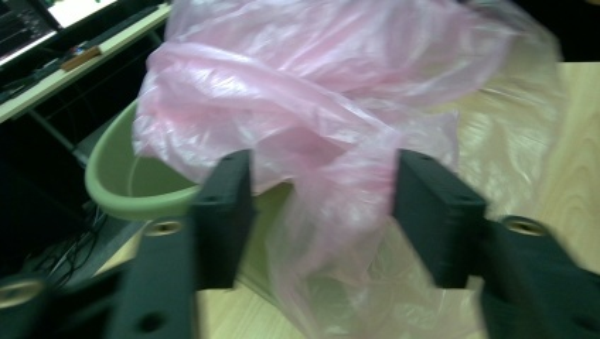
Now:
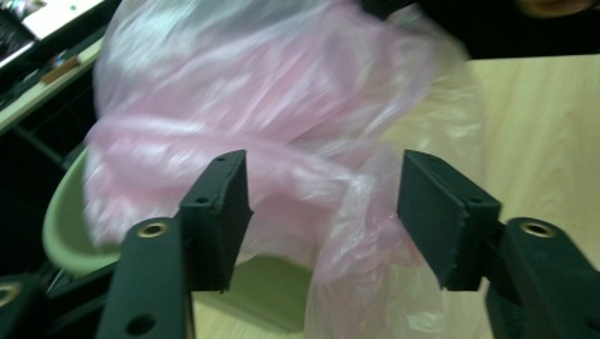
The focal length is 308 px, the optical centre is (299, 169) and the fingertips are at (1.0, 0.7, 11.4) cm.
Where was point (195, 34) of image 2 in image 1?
out of view
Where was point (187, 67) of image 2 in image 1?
[247, 6]
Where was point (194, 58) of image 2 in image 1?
[254, 1]
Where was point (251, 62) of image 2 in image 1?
[305, 13]
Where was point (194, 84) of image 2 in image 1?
[250, 23]
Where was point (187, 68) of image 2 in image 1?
[247, 7]
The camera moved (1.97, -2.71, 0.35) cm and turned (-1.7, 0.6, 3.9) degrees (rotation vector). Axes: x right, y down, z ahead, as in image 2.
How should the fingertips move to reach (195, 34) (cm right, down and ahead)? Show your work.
Same point in image 1: out of view, so can't triangulate
Depth by eye ≈ 13.2 cm
Right of the camera = (x - centre x) · depth / focal length = (195 - 299) · 13.2 / 308 = -4.5 cm
Down from the camera = (y - centre y) · depth / focal length = (34 - 169) · 13.2 / 308 = -5.8 cm
From the fingertips = (right, down, depth) - fingertips = (-4.5, -5.8, 13.2) - (1.0, 0.7, 11.4) = (-5.5, -6.5, 1.8) cm
Between the fingers? no
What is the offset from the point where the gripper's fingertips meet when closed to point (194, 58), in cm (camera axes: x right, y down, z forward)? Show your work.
Same point in image 1: (254, 1)
Lens distortion: small
With the camera's turn undone = (254, 1) rotated by (1.7, -0.6, -3.9) degrees = (238, -8)
Disparity in y = -8 - 58 = -66 px
Pixels from centre = -8 - 169 = -177 px
Depth = (focal length · move down - pixels from centre · move ahead) / disparity = (308 · (-2.71) - (-177) · 0.35) / (-66) = (-834.68 - (-61.95)) / (-66) = -772.73 / (-66) = 11.7 cm
Right of the camera = (x - centre x) · depth / focal length = (194 - 299) · 11.7 / 308 = -4.0 cm
Down from the camera = (y - centre y) · depth / focal length = (58 - 169) · 11.7 / 308 = -4.2 cm
From the fingertips = (right, down, depth) - fingertips = (-4.0, -4.2, 11.7) - (1.0, 0.7, 11.4) = (-5.0, -4.9, 0.3) cm
Between the fingers? no
